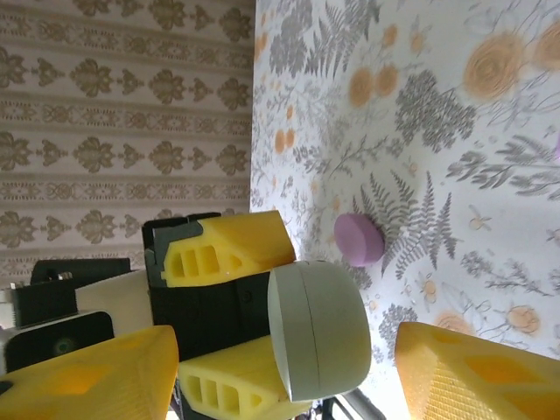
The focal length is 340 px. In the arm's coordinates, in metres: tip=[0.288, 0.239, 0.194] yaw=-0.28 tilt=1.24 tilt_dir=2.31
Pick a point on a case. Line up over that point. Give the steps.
Case: pixel (327, 327)
Spot straight below the gripper: (286, 339)
Error right in the picture: about 0.008 m
Error up in the picture: about 0.004 m
Picture right, in the arm's axes = (cos(yaw), sin(yaw)) = (cos(-0.28), sin(-0.28)) = (0.961, -0.276)
Picture up, in the arm's axes = (-sin(yaw), cos(yaw)) = (0.276, 0.961)
Move = error right * picture right + error up * picture up = 0.008 * (0.961, -0.276) + 0.004 * (0.276, 0.961) = (0.009, 0.002) m
Target = tip + move = (0.288, 0.239) + (0.009, 0.002) = (0.297, 0.241) m
Length of the move = sqrt(0.009^2 + 0.002^2) = 0.009 m
Lined up to begin with (within 0.02 m)? 0.009 < 0.02, so yes
